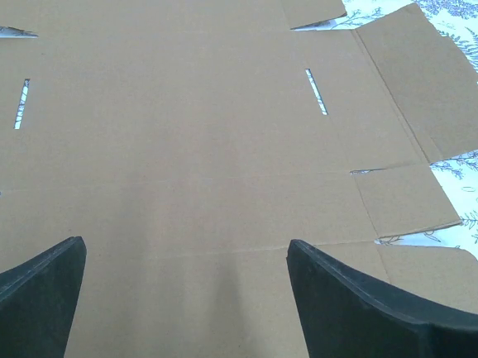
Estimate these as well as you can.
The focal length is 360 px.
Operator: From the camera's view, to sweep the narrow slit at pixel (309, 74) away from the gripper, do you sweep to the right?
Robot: yes
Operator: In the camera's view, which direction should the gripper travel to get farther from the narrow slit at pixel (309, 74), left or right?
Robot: left
